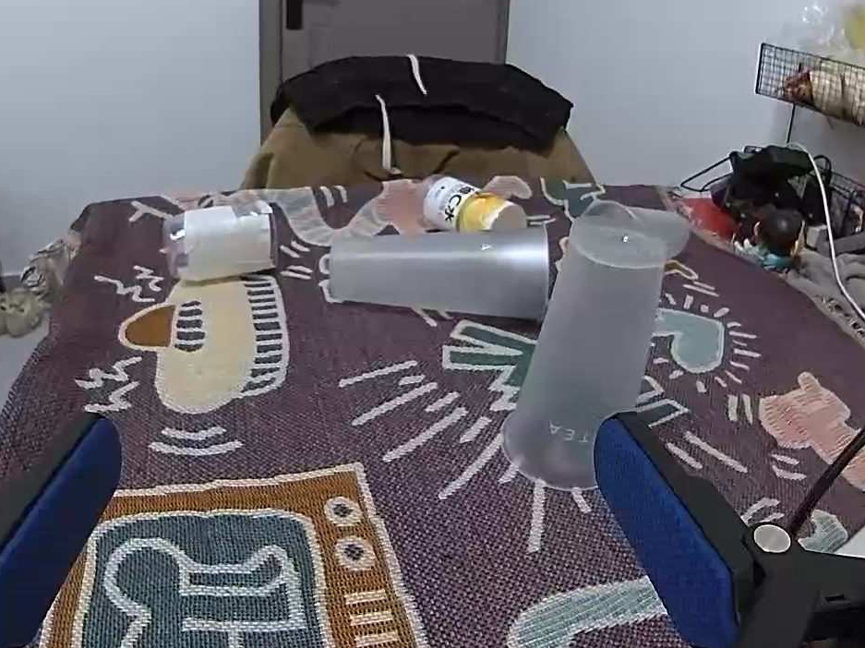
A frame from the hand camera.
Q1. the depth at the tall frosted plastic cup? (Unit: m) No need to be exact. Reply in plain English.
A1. The distance from the camera to the tall frosted plastic cup comes out to 0.28 m.

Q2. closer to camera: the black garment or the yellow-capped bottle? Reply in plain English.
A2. In the depth comparison of the black garment and the yellow-capped bottle, the closer one is the yellow-capped bottle.

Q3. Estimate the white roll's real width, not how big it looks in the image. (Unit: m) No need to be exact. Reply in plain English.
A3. The white roll is approximately 0.10 m in width.

